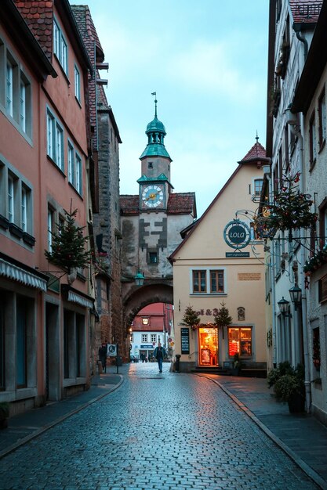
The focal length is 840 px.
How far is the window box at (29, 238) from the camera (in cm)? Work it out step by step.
Edges: (22, 235), (35, 243)
Real span ~ 32.6 cm
Span in the image = sqrt((35 - 22)**2 + (243 - 235)**2) = 15 px
Distance = focal length * real span / span in the image = 840 * 32.6 / 15 = 1825.6 cm
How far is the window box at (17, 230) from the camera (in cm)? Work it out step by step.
Edges: (9, 226), (22, 236)
Real span ~ 33.7 cm
Span in the image = sqrt((22 - 9)**2 + (236 - 226)**2) = 16 px
Distance = focal length * real span / span in the image = 840 * 33.7 / 16 = 1769.3 cm
